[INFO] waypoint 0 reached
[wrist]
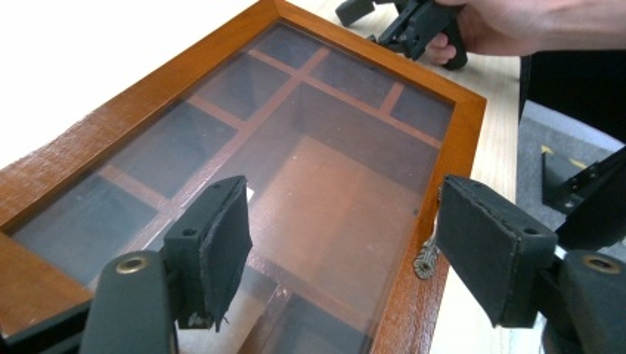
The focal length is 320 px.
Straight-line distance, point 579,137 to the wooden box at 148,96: 1990 mm.
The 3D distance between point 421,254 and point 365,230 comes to 31 mm.
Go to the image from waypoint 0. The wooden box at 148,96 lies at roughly 190 mm from the camera.
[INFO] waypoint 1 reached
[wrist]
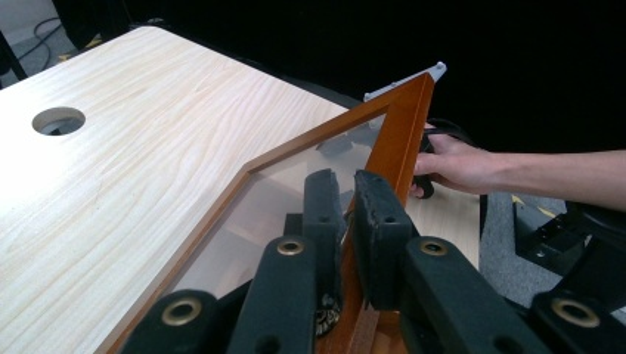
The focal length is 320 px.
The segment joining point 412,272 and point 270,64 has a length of 821 mm.
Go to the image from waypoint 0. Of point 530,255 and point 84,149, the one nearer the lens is point 530,255.
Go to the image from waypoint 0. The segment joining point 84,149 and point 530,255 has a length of 186 mm.
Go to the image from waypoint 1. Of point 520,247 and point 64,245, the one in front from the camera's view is point 64,245.
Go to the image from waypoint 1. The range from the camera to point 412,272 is 69 mm.
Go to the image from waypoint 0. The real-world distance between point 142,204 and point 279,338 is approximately 89 mm.
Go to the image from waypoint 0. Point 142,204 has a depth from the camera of 151 mm.
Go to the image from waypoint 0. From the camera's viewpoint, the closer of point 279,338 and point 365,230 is point 279,338.
